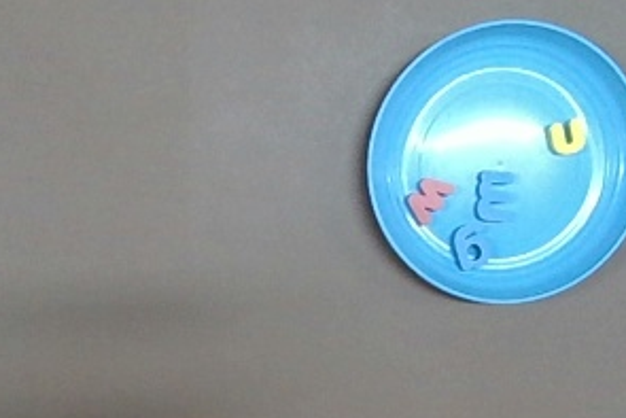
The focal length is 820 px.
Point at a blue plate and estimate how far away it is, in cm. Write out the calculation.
Location: (508, 145)
Edges: (508, 22), (508, 302)
Size in the image = 302 − 22 = 280 px
Real size ≈ 19.7 cm
Depth = focal length × real size / size in the image = 820 × 19.7 / 280 = 57.7 cm
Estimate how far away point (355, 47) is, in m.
0.59
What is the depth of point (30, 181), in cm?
61.4
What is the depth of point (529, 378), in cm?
62.2
